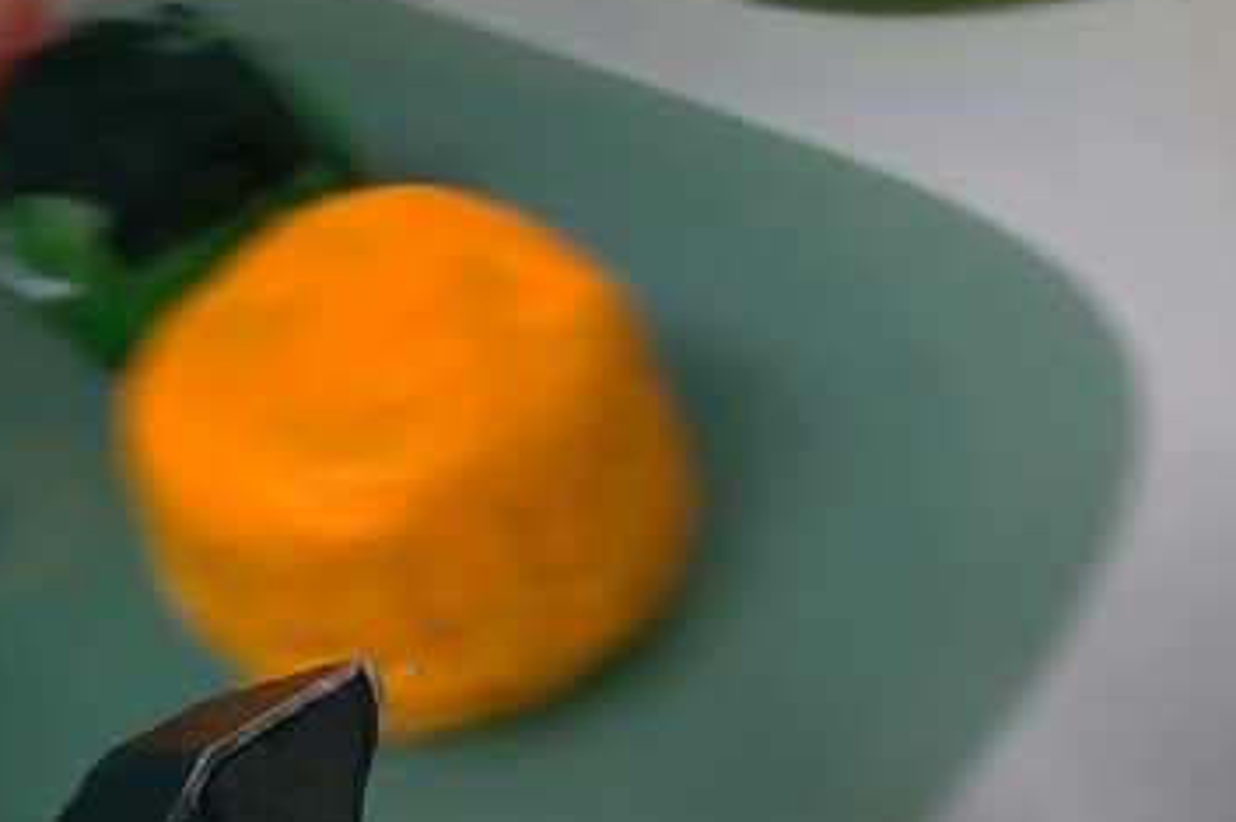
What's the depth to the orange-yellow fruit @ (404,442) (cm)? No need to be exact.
Approx. 16 cm.
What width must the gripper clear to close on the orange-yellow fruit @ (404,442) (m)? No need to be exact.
Approx. 0.07 m.
